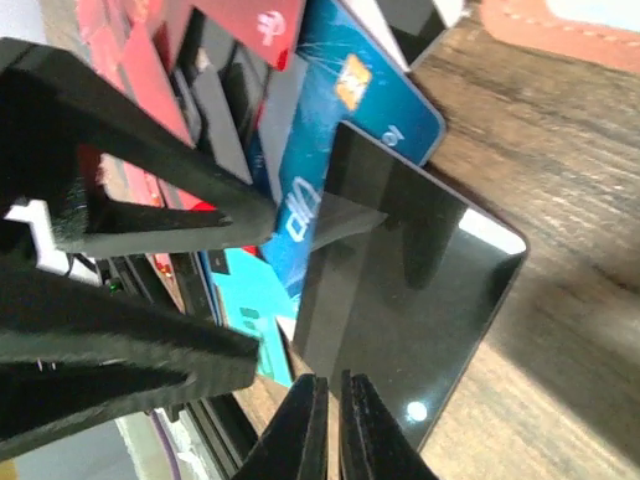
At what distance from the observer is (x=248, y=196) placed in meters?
0.141

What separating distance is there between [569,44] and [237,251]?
13.9 centimetres

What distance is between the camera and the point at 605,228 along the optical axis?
2.91 inches

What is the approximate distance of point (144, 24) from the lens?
0.185m

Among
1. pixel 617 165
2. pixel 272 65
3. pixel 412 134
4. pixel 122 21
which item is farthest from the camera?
pixel 122 21

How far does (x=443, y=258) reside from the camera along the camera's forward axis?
0.102 meters

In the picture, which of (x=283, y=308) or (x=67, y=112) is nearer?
(x=67, y=112)

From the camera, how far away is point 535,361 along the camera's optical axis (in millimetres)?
92

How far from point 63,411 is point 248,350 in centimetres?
4.5

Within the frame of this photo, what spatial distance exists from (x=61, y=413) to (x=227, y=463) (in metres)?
0.217

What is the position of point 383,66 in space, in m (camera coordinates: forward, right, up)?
(0.102, 0.014, 0.037)

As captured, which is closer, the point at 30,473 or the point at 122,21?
the point at 122,21

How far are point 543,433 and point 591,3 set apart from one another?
77 millimetres

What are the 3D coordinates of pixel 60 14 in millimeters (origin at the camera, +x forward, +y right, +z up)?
(383, -209, 182)

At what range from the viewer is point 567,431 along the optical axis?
89mm

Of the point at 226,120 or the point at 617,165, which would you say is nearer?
the point at 617,165

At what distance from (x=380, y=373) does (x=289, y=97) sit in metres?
0.080

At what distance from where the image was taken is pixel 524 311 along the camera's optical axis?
9.1cm

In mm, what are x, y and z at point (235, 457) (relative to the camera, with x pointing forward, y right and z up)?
(283, -49, -126)

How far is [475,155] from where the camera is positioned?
0.297 feet

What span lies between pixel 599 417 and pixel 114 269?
0.408m

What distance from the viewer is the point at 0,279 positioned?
86 mm

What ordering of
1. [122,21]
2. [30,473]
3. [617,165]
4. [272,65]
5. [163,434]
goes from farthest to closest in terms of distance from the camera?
[30,473], [163,434], [122,21], [272,65], [617,165]
